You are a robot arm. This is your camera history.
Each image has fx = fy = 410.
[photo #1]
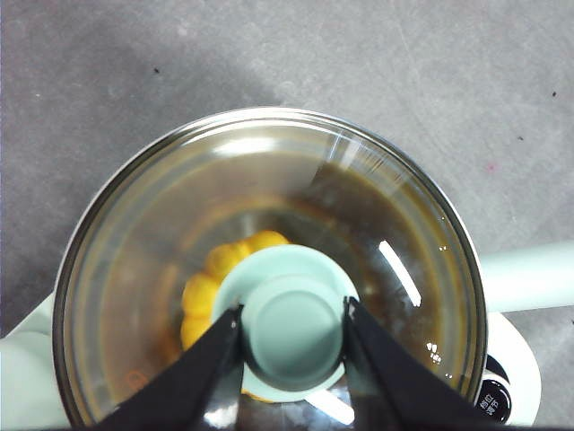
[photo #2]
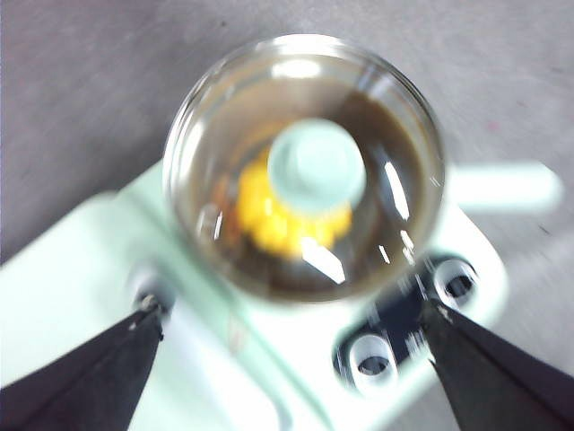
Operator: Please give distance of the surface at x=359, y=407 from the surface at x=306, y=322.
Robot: The distance is about 7 centimetres.
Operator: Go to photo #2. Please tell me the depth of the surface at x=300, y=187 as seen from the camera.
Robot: Estimated at 20 centimetres.
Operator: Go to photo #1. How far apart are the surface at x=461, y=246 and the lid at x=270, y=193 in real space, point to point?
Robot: Estimated: 8 centimetres.
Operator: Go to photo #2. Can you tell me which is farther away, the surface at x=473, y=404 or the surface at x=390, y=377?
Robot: The surface at x=390, y=377, it's more distant.
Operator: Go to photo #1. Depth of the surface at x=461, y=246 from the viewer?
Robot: The camera is 16 centimetres from the surface at x=461, y=246.
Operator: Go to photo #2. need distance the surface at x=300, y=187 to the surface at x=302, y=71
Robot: Just about 8 centimetres.
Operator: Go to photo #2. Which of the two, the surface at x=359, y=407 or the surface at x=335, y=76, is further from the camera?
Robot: It would be the surface at x=359, y=407.
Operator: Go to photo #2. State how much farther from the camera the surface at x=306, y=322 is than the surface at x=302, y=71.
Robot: Something like 7 centimetres.
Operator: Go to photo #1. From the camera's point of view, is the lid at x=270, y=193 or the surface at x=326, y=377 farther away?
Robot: The lid at x=270, y=193, it's more distant.
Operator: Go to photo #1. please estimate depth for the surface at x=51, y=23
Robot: 31 centimetres.
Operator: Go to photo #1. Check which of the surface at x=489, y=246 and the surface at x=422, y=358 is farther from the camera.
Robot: That would be the surface at x=489, y=246.
